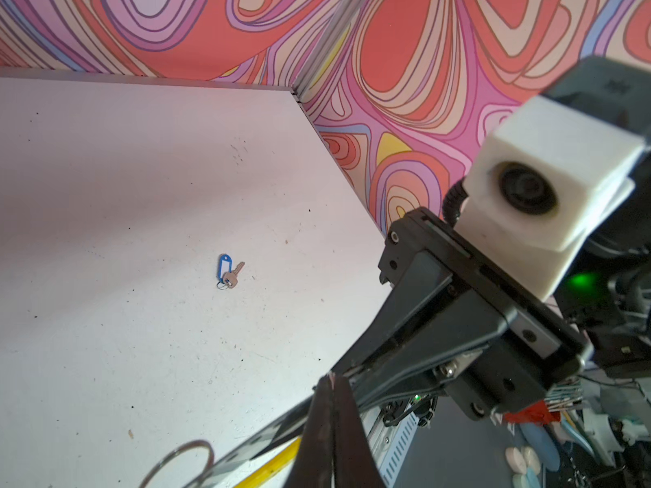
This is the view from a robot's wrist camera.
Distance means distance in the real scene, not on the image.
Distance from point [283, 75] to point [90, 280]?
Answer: 0.701 m
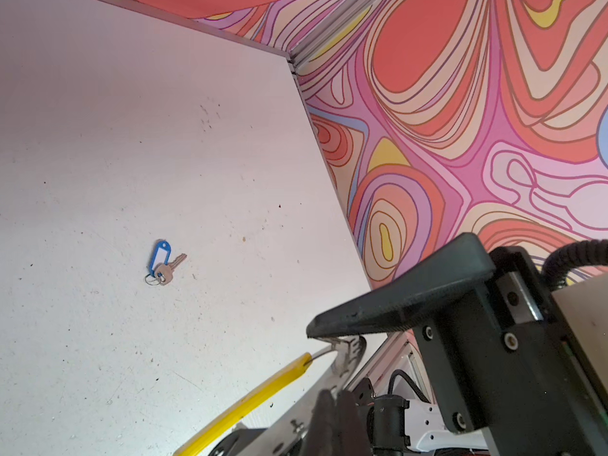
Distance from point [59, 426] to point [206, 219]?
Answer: 0.284 m
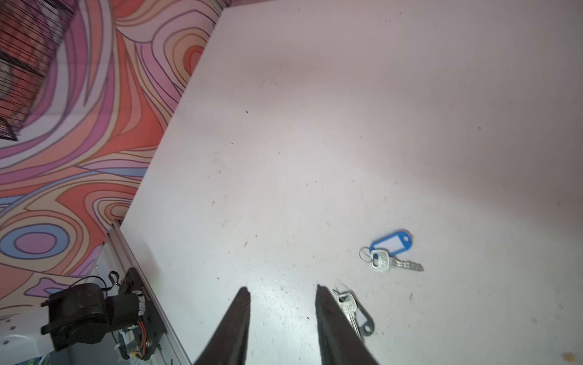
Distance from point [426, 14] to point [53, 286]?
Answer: 1.048 m
